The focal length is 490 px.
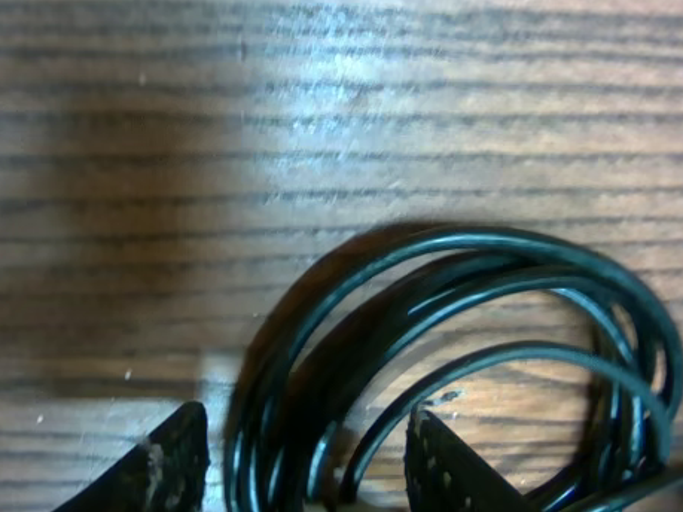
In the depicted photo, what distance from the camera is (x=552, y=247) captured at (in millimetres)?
116

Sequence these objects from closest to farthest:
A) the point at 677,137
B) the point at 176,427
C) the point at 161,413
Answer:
the point at 176,427
the point at 161,413
the point at 677,137

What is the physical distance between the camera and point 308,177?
0.325 ft

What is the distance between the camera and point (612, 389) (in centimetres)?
13.3

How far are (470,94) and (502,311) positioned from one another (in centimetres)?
5.2

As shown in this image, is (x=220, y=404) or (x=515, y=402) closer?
(x=220, y=404)

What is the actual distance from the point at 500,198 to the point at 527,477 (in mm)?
79

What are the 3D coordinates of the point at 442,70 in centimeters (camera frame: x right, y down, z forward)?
(2.1, -3.8, 10.2)

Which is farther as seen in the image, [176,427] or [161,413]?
[161,413]

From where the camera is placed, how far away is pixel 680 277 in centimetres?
13.4

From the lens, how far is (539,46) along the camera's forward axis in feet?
0.350

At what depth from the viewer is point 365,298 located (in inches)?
4.27

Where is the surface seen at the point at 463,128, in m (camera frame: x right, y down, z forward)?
(0.026, -0.027, 0.106)

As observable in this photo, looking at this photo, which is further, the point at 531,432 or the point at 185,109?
the point at 531,432

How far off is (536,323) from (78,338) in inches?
4.16

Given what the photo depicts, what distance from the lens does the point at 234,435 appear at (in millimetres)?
107

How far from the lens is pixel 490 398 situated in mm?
125

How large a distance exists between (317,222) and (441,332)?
41 mm

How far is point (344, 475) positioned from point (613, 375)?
7.4 centimetres

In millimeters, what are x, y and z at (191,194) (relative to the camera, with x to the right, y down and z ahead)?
(-29, -12, 93)

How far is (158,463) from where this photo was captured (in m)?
0.067

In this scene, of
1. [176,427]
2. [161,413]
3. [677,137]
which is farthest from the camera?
[677,137]

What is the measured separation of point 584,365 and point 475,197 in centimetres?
5.4
